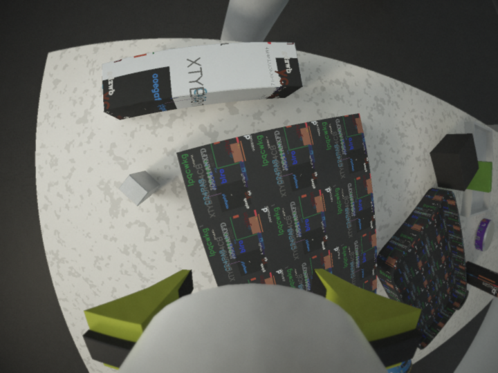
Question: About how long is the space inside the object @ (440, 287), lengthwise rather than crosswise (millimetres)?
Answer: ~360 millimetres

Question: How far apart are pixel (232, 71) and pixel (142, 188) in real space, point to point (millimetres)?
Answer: ~123 millimetres

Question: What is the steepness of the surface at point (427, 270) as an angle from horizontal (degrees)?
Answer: ~0 deg

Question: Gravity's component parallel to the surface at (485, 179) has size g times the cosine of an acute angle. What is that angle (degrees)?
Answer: ~0 deg

